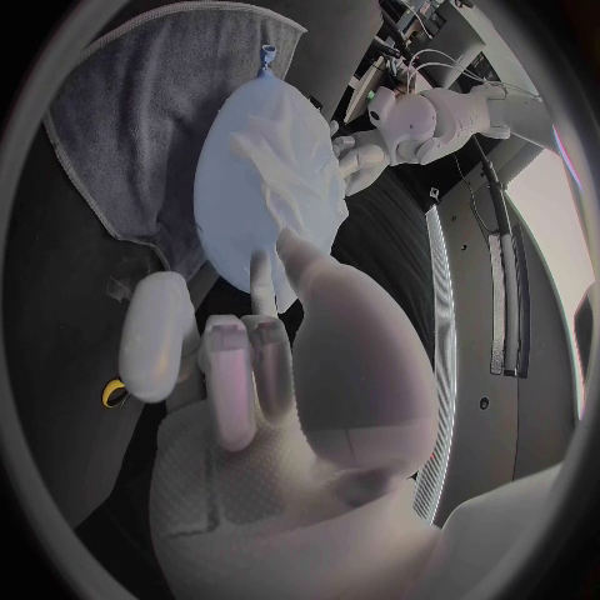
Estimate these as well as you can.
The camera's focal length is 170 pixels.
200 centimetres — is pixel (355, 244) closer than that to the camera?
Yep

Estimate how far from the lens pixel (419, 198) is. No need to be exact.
That's 174 centimetres.

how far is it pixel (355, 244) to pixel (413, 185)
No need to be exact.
149 centimetres or so.

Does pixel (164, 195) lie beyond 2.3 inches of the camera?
Yep

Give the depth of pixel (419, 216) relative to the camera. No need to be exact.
I'd estimate 168 centimetres.

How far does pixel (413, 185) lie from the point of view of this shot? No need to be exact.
167 centimetres or so.

